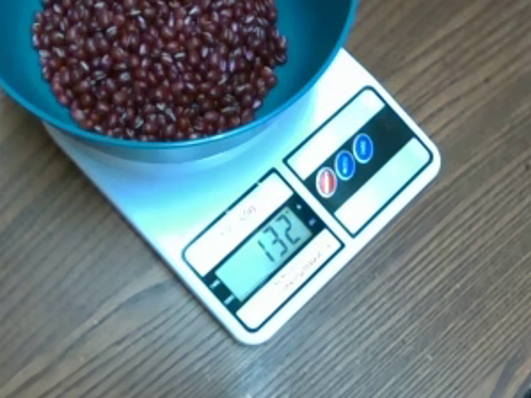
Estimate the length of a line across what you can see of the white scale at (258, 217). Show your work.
Physical span ≈ 15.1 cm
Edge pixels: (149, 242), (353, 57)
Span in pixels = √((353 − 149)² + (242 − 57)²) = 275 px
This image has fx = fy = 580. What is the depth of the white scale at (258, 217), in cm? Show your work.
Distance from the camera = focal length × physical span / span in pixels = 580 × 15.1 / 275 = 31.8 cm
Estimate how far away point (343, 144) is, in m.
0.310
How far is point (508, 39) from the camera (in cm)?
35.6
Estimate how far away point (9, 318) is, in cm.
29.5
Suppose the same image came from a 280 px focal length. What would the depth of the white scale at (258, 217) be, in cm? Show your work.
Distance from the camera = focal length × physical span / span in pixels = 280 × 15.1 / 275 = 15.4 cm
